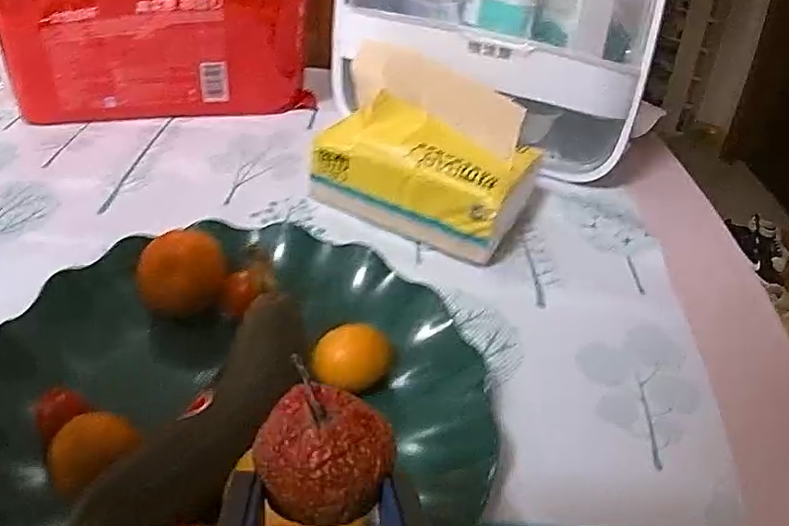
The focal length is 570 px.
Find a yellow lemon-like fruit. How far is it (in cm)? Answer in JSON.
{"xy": [352, 357], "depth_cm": 24.7}
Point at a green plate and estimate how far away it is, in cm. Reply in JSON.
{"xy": [85, 336], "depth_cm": 27.6}
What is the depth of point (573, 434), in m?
0.255
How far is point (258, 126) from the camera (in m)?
0.468
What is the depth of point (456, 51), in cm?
36.0
